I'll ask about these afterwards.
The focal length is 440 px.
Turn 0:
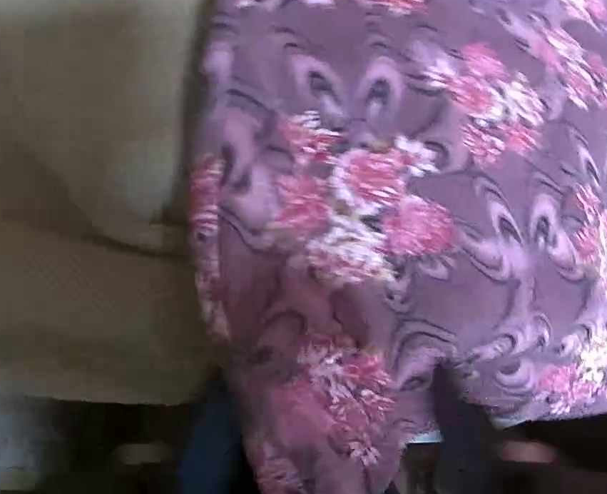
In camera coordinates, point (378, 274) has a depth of 0.14 meters.
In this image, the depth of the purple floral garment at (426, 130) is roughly 0.15 meters.
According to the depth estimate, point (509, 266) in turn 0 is 0.15 meters from the camera.
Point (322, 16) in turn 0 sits 0.14 meters from the camera.
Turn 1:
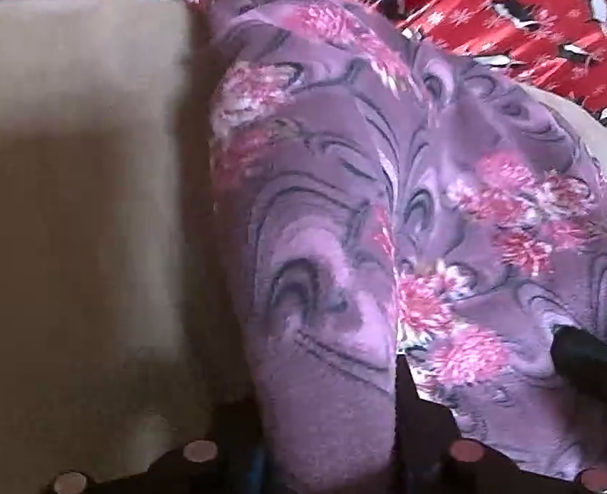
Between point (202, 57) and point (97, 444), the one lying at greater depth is point (202, 57).
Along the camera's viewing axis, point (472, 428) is 0.13 meters out.
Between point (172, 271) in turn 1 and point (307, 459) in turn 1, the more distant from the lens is point (172, 271) in turn 1.
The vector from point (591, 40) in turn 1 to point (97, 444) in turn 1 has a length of 0.44 meters.
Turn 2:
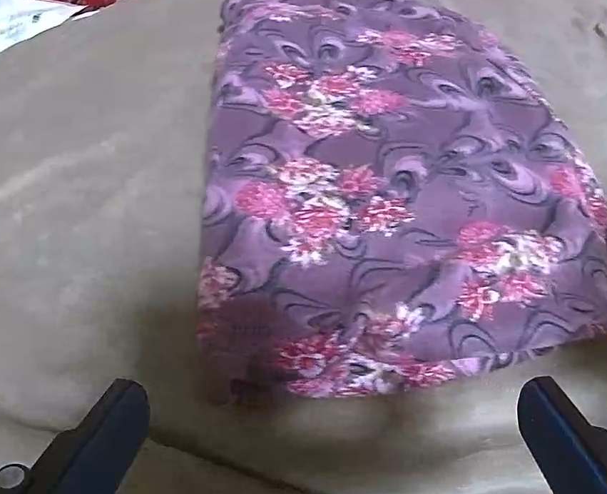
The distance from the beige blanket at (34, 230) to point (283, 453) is 0.21 meters.
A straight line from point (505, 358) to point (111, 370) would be 0.17 meters long.
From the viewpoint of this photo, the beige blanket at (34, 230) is 0.25 meters away.
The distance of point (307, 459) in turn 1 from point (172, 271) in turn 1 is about 0.08 meters.
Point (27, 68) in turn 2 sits 0.38 meters from the camera.
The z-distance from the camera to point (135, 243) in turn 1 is 0.14 meters.
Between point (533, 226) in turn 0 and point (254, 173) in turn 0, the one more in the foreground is point (254, 173) in turn 0.
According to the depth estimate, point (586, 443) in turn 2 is 0.07 meters from the camera.
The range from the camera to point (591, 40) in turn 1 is 0.30 meters.
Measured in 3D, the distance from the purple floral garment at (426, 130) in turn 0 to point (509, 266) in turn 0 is 0.06 meters.
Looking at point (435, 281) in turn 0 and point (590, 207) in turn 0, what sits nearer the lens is point (435, 281) in turn 0.
